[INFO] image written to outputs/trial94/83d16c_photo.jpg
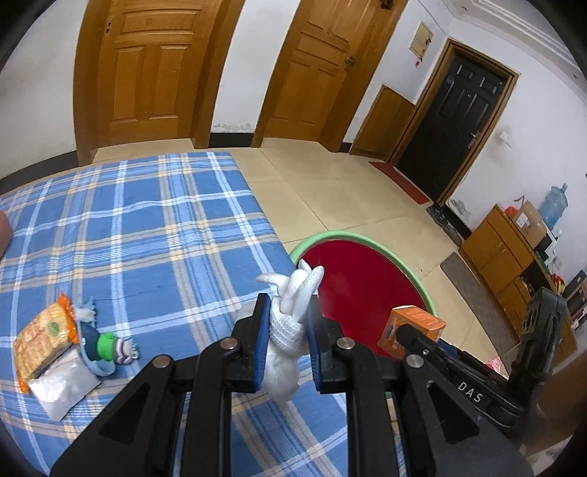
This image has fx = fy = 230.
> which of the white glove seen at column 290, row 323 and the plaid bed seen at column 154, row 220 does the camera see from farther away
the plaid bed
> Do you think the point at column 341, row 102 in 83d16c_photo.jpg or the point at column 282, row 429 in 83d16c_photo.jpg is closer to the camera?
the point at column 282, row 429 in 83d16c_photo.jpg
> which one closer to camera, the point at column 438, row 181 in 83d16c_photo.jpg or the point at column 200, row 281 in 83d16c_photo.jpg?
the point at column 200, row 281 in 83d16c_photo.jpg
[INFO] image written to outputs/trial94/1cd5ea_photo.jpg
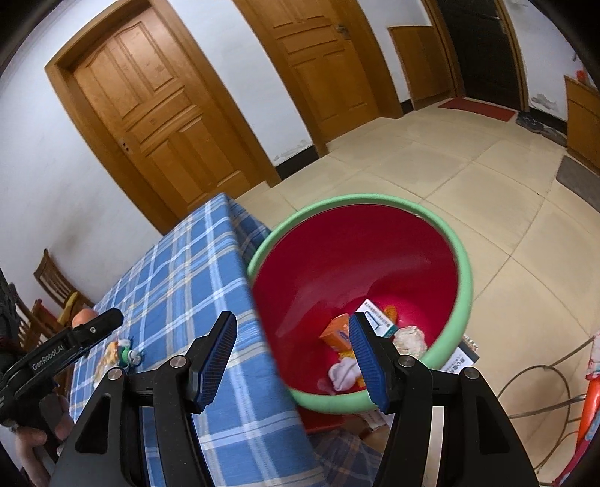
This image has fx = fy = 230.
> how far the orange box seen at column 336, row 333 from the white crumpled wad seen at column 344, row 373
7.2 cm
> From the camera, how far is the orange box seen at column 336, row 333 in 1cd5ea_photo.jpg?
36.9 cm
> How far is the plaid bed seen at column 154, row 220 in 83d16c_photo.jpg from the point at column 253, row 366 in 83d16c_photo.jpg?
22.2 cm
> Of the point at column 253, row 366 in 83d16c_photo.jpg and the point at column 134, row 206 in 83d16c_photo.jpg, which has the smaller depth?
the point at column 253, row 366 in 83d16c_photo.jpg
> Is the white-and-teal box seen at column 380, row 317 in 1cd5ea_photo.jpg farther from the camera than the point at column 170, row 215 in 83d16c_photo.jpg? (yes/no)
yes
